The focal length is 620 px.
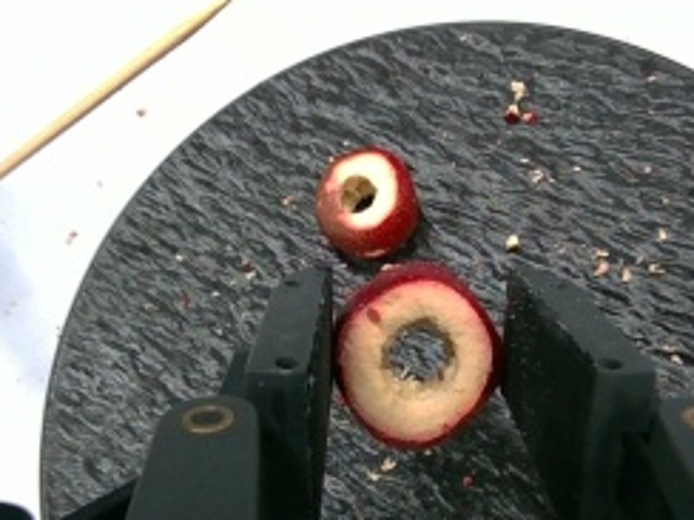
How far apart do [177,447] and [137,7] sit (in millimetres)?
246

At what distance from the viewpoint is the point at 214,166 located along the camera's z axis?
0.192m

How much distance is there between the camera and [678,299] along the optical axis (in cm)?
14.5

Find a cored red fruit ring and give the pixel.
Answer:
(419,373)

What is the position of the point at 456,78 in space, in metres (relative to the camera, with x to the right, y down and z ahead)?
(0.032, -0.053, 0.180)

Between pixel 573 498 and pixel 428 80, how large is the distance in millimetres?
136

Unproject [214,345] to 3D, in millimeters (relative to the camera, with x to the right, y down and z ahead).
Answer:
(-38, 25, 179)

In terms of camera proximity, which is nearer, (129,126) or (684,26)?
(684,26)

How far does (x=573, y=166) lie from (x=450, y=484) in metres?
0.089

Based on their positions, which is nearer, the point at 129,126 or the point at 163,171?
the point at 163,171

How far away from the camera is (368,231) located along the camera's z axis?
16.2cm

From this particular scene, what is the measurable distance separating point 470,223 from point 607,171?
0.038 metres

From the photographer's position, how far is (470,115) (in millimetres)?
177

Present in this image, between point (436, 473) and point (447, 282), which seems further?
point (436, 473)

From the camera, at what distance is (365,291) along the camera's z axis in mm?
88

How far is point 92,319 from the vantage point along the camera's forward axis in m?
0.183

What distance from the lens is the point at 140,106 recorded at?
239mm

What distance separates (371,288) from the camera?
0.087 meters
